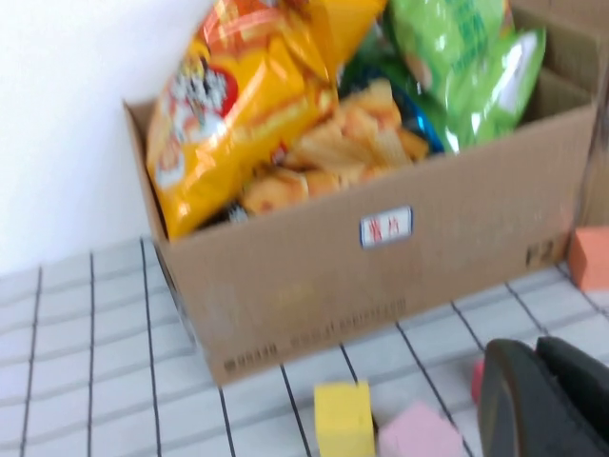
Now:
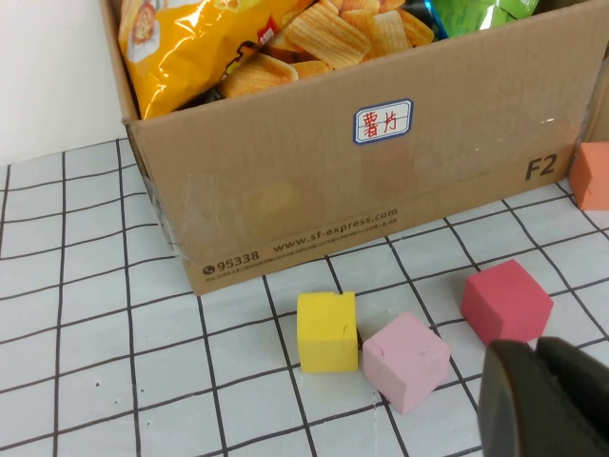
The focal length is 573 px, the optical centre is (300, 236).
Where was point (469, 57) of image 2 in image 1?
[461, 167]
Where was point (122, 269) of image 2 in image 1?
[148, 367]
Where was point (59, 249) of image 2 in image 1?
[88, 350]
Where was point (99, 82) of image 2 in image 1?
[124, 187]
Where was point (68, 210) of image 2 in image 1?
[96, 311]
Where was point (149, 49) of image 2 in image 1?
[175, 176]
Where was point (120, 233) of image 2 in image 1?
[145, 332]
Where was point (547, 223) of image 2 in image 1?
[549, 305]
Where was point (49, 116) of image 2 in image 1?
[78, 220]
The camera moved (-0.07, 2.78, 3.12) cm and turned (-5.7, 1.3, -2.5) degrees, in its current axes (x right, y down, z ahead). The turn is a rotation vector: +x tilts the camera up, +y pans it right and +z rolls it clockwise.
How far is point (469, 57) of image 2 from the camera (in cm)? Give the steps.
Match in image 1: (461, 167)
Lens distortion: small
Corrected for the turn = (461, 167) rotated by (5.7, -1.3, 2.5) degrees = (454, 116)
Disparity in y = 116 - 57 = 59 px
Pixels from centre = 116 - 236 = -120 px
Depth = (focal length * move down - pixels from centre * move ahead) / disparity = (573 * 2.78 - (-120) * 3.12) / 59 = (1592.94 - (-374.4)) / 59 = 1967.34 / 59 = 33.3 cm
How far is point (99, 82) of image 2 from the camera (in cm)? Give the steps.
Match in image 1: (124, 187)
Lens distortion: small
Corrected for the turn = (124, 187) rotated by (5.7, -1.3, 2.5) degrees = (111, 120)
Disparity in y = 120 - 82 = 38 px
Pixels from centre = 120 - 236 = -116 px
Depth = (focal length * move down - pixels from centre * move ahead) / disparity = (573 * 2.78 - (-116) * 3.12) / 38 = (1592.94 - (-361.92)) / 38 = 1954.86 / 38 = 51.4 cm
